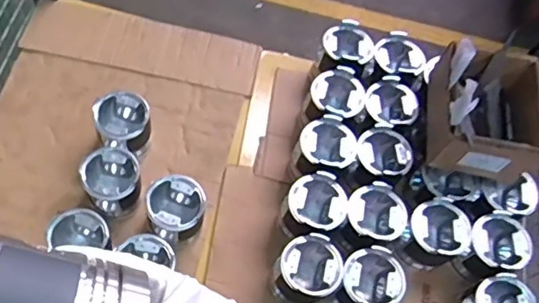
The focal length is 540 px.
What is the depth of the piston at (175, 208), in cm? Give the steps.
Edges: (173, 174), (173, 243)
True size ≈ 11.9 cm
Apparent size = 243 - 174 = 69 px
Depth = focal length × true size / apparent size = 540 × 11.9 / 69 = 93.1 cm
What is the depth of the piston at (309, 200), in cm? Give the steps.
Edges: (280, 204), (347, 204)
True size ≈ 11.7 cm
Apparent size = 347 - 280 = 67 px
Depth = focal length × true size / apparent size = 540 × 11.7 / 67 = 94.3 cm
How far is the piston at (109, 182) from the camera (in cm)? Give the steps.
Edges: (109, 147), (109, 217)
True size ≈ 12.4 cm
Apparent size = 217 - 147 = 70 px
Depth = focal length × true size / apparent size = 540 × 12.4 / 70 = 95.7 cm
